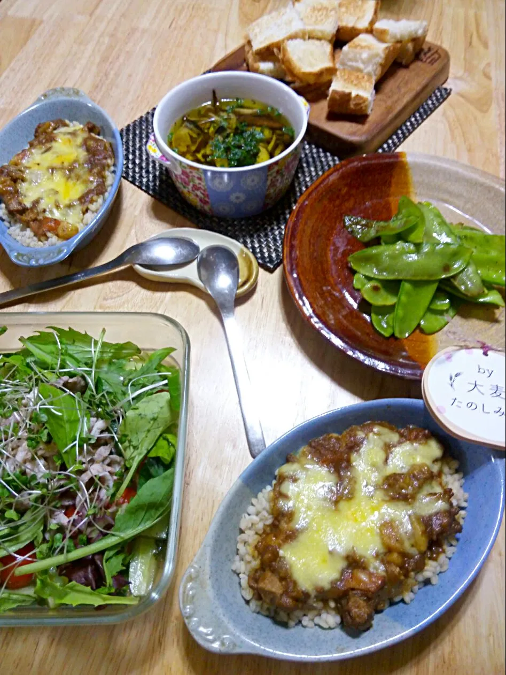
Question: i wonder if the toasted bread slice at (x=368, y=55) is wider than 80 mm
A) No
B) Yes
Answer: A

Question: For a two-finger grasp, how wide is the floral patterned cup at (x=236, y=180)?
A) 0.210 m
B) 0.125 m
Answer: B

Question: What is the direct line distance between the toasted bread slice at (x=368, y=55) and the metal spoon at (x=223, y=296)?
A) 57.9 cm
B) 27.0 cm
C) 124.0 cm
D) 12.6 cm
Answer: B

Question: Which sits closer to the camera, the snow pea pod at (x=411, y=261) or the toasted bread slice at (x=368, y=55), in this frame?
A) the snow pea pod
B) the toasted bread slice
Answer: A

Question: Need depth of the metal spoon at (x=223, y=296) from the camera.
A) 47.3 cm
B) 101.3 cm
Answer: A

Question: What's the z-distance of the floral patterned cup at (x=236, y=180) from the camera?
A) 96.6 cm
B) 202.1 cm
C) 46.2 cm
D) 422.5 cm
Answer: C

